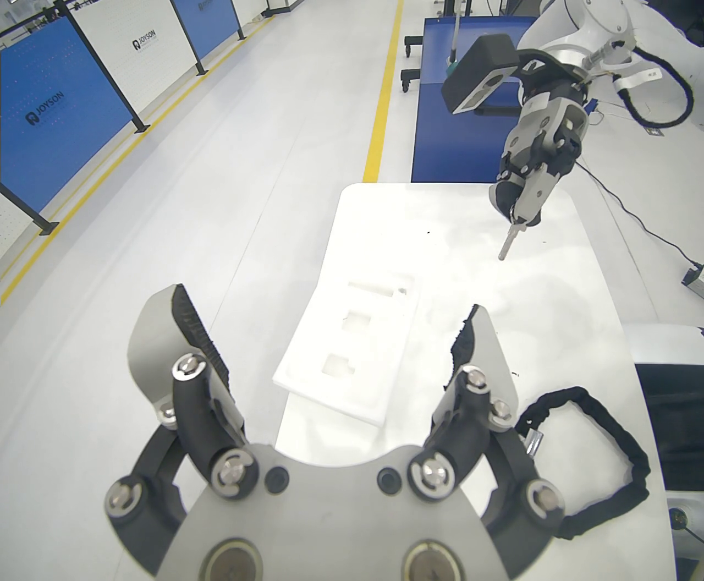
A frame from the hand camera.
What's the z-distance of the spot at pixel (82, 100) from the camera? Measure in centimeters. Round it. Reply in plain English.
Looking through the camera, the spot at pixel (82, 100) is about 211cm away.
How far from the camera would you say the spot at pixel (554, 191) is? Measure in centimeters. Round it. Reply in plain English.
The spot at pixel (554, 191) has a depth from the camera of 65cm.
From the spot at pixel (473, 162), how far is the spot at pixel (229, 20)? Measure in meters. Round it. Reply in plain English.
The real-world distance between the spot at pixel (473, 162) and the spot at pixel (229, 20) is approximately 5.21m.
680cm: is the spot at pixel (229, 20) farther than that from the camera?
no
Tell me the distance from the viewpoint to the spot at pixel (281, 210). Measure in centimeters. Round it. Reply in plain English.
The spot at pixel (281, 210) appears at a camera distance of 167cm.
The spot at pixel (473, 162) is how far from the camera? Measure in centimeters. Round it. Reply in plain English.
Along the camera's viewing axis, the spot at pixel (473, 162) is 72cm out.
